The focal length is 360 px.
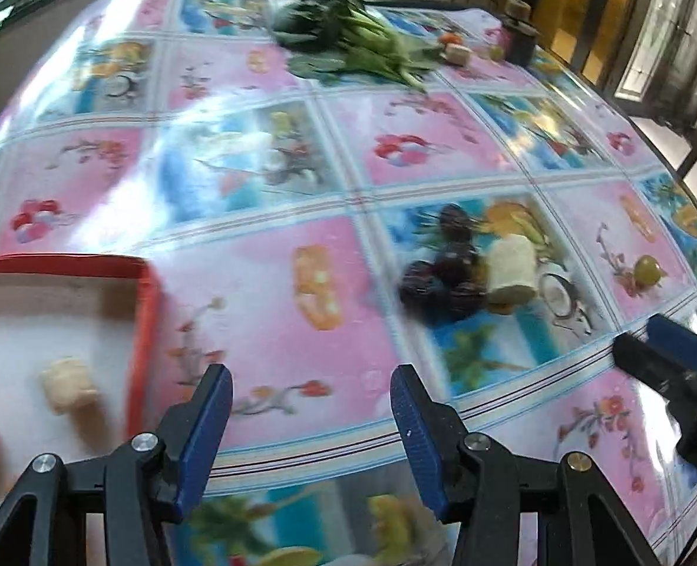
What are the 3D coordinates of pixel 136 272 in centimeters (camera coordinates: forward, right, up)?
(17.3, -11.4, 0.5)

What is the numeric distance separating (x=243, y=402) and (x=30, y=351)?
0.14 meters

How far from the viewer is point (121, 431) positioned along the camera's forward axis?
145mm

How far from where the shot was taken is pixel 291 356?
179mm

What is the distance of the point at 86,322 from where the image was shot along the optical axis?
17.1 centimetres

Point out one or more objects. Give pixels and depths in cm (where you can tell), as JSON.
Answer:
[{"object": "small green fruit", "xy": [648, 270]}, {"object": "dark jar", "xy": [520, 34], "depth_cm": 36.2}, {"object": "pale cut chunk", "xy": [68, 384], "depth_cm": 13.1}]

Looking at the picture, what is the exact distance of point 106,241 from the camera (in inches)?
8.18

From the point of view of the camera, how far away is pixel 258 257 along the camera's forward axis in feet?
0.68

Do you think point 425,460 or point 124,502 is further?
point 425,460

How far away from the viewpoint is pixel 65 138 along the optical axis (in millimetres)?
227

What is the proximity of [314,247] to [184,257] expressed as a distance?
0.08 metres

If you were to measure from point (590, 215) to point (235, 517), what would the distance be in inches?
12.66

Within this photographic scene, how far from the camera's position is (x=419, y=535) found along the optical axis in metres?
0.14

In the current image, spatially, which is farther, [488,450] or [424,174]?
[424,174]

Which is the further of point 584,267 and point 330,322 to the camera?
point 584,267

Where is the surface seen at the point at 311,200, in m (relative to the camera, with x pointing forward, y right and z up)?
(0.233, -0.023, 0.054)

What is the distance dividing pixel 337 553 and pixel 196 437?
4.11 inches

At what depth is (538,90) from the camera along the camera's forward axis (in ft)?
1.18
